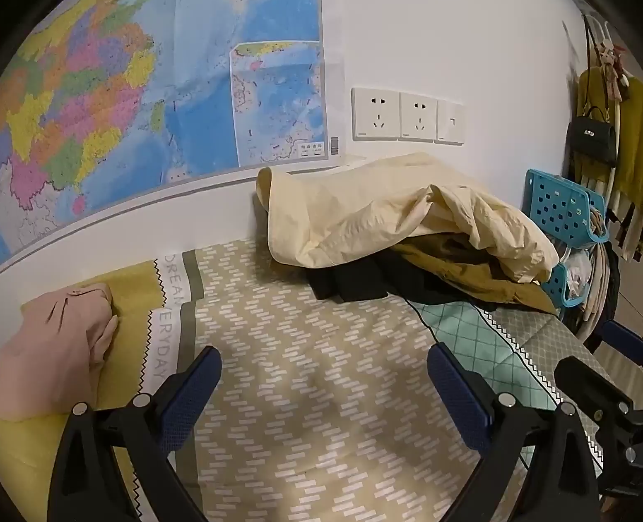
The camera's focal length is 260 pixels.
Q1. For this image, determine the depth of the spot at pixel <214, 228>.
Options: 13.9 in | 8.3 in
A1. 13.9 in

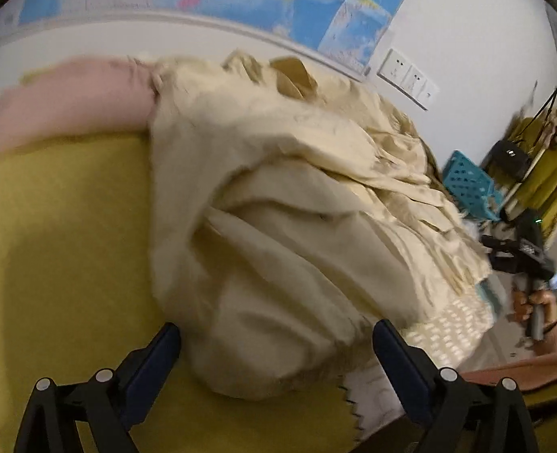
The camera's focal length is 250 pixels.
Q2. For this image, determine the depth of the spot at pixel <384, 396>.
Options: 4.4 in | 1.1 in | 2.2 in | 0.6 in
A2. 4.4 in

